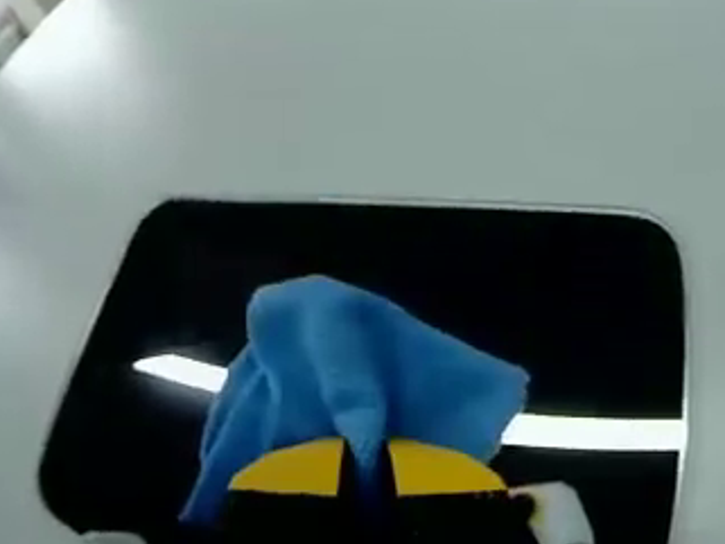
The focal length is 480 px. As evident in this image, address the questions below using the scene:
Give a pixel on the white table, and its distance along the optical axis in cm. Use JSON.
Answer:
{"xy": [680, 16], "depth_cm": 18.6}

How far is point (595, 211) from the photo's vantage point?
0.150 m

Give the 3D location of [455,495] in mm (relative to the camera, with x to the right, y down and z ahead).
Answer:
(18, 44, 86)

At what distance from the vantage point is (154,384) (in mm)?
169

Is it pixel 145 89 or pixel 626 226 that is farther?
pixel 145 89

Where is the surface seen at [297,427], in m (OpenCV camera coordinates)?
(-0.017, 0.042, 0.121)

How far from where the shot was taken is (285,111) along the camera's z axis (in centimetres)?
23.3

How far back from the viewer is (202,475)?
0.430ft

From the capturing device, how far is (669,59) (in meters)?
0.175

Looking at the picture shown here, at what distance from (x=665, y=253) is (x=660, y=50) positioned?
0.393ft

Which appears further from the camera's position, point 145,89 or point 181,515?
point 145,89

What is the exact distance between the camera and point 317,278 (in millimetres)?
143

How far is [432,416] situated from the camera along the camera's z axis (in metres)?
0.119

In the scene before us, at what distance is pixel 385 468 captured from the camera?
10.2 centimetres

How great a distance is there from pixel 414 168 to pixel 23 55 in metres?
0.696

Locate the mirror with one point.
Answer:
(272,276)

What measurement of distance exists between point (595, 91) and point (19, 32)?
5027 mm

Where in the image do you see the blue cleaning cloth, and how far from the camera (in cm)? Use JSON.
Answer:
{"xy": [353, 378], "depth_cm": 12.1}

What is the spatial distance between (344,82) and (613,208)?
0.147 m

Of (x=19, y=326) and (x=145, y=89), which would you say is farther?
(x=145, y=89)
